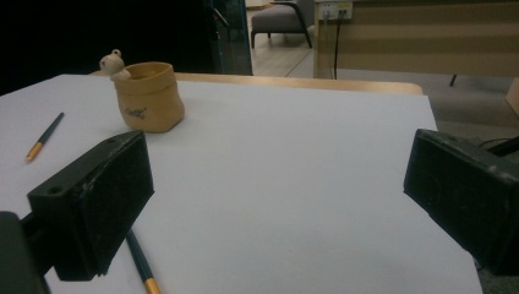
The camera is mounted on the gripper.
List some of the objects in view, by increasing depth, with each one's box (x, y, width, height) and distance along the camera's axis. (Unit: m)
dark green pencil: [126, 229, 34, 65]; 0.186 m
brown pen holder: [114, 62, 71, 70]; 0.335 m
dark green pencil: [26, 113, 38, 50]; 0.346 m
gray chair: [251, 0, 64, 49]; 3.248 m

